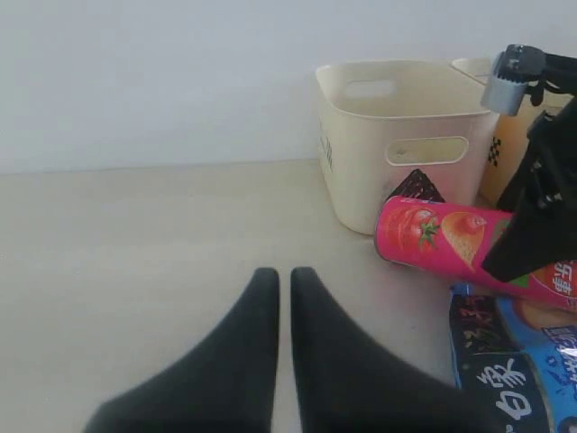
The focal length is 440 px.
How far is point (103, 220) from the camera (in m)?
0.54
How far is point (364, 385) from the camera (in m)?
0.06
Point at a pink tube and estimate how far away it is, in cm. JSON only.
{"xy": [439, 238], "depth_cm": 34.3}
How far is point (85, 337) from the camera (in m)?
0.37
